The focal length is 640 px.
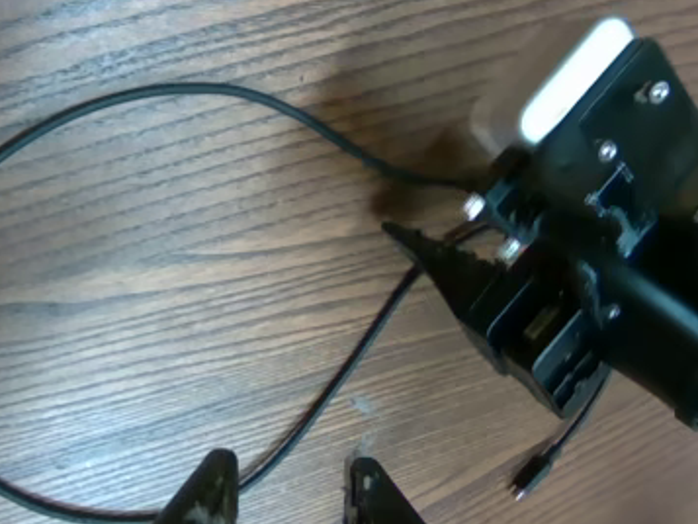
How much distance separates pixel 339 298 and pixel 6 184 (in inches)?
5.93

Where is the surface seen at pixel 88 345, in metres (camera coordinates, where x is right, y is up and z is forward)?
(-0.106, -0.034, 0.251)

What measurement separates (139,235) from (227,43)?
0.08 m

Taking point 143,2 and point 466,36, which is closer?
point 143,2

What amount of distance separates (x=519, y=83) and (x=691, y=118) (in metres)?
0.06

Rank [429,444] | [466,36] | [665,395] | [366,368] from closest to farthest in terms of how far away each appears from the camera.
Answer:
[665,395] → [466,36] → [366,368] → [429,444]

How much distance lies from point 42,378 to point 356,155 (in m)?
0.16

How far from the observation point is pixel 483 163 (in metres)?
0.32

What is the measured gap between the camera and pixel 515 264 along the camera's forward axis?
221mm

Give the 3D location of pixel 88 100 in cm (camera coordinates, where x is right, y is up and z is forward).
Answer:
(-9.6, 6.0, 22.7)

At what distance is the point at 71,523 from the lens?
0.27 m

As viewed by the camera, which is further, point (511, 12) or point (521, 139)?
point (511, 12)

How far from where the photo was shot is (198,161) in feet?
0.83

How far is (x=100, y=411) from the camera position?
26.2 cm

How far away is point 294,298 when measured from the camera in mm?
291

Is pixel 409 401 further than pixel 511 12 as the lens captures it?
Yes

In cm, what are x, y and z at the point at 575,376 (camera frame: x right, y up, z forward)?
(7.9, -4.0, 22.8)

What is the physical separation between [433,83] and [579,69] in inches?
5.42

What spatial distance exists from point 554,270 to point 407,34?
0.13 metres

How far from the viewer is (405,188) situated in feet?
0.99

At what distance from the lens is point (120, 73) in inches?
9.05

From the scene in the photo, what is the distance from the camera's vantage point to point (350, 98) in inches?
10.88

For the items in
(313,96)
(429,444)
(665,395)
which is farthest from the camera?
(429,444)
